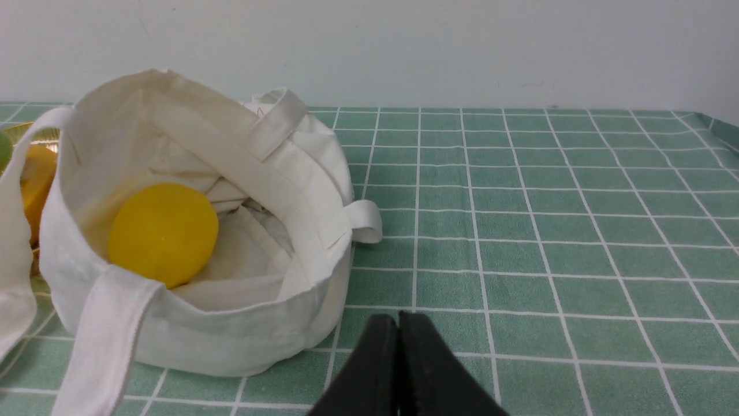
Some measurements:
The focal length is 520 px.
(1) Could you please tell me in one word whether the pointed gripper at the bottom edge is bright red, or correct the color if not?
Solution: Black
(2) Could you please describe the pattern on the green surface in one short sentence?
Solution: It has a grid of thin white lines.
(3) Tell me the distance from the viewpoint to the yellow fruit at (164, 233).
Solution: approx. 32.9 centimeters
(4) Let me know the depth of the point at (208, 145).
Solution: approx. 39.5 centimeters
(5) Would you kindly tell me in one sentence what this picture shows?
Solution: A whitish fabric bag or basket holding a rounded yellow object sits on a green gridded surface, with other colorful items partly visible at the left and a dark pointed gripper at the bottom.
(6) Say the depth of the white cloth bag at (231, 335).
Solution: approx. 26.5 centimeters
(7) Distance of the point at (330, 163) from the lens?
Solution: approx. 40.5 centimeters
